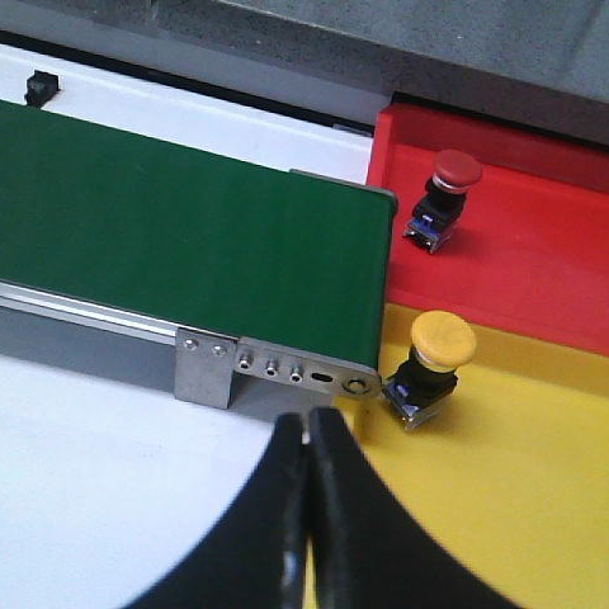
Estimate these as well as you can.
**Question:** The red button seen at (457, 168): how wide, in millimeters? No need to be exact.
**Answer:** 35

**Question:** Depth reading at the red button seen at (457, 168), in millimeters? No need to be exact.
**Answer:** 457

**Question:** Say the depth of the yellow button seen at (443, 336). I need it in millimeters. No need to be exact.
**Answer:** 349

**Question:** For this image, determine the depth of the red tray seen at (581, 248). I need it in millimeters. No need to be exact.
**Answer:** 541

